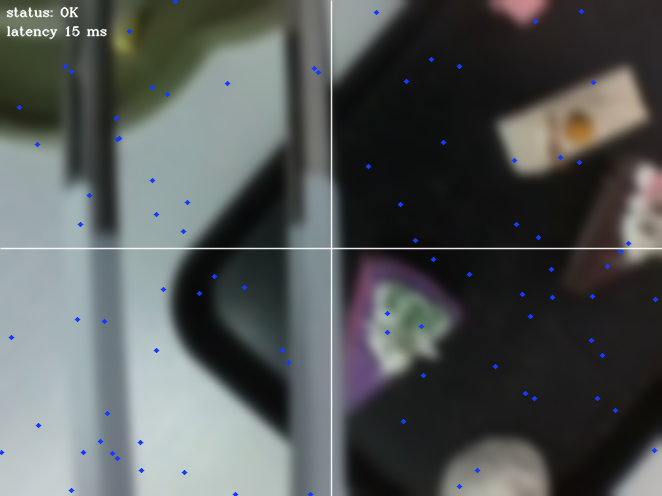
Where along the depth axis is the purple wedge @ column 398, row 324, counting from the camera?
31 cm.
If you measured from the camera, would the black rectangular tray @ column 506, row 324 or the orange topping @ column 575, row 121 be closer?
The orange topping.
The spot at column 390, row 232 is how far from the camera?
35 cm.
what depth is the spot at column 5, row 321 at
34 cm.
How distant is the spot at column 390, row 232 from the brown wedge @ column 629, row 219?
12 cm.
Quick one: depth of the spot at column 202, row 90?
34 cm.
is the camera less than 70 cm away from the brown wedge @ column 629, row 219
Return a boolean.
True
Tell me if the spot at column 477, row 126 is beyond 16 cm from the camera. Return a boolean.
True
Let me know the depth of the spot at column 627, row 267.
32 cm.
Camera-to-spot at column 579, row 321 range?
35 cm.
